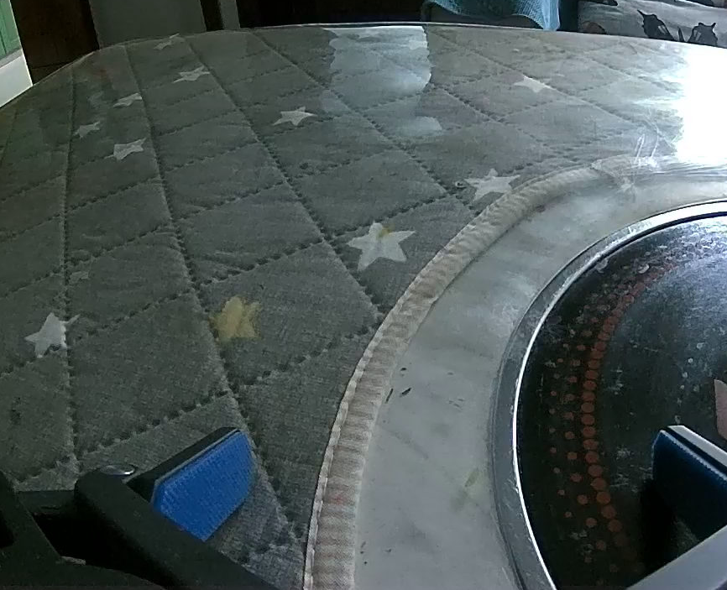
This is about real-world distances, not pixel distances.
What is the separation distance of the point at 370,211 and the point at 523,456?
0.13 m

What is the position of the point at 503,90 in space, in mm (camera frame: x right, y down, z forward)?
(77, -116, 335)

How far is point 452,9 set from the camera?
106.4 cm

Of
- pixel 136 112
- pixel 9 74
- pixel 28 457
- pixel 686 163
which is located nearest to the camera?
pixel 28 457

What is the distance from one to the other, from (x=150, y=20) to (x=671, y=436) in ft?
8.67

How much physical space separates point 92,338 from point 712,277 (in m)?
0.22

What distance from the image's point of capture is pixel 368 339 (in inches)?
7.58

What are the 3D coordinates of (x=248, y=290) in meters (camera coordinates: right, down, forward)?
(-0.041, -0.001, 0.218)

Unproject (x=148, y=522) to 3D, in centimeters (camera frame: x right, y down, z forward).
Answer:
(-3.4, 3.4, 8.7)

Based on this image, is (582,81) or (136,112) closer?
(582,81)

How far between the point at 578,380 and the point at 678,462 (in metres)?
0.06

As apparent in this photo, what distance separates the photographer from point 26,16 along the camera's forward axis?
246.4 cm

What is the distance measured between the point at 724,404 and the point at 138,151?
30.9 centimetres

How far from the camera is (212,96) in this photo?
0.38 meters

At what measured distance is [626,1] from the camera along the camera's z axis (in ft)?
4.22

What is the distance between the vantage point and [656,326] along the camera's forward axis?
0.18 metres

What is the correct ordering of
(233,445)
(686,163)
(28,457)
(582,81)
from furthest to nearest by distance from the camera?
(582,81) > (686,163) > (28,457) > (233,445)

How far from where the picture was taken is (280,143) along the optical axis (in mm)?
308

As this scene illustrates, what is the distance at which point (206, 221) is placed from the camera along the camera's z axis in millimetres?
258

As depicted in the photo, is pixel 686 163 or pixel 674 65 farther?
pixel 674 65

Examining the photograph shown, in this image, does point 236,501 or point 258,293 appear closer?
point 236,501

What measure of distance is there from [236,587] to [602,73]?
362 millimetres

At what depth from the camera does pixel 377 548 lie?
0.459ft
